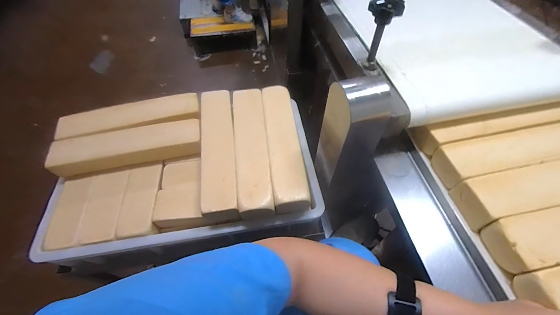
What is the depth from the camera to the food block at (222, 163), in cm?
63.3
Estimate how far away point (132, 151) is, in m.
0.609
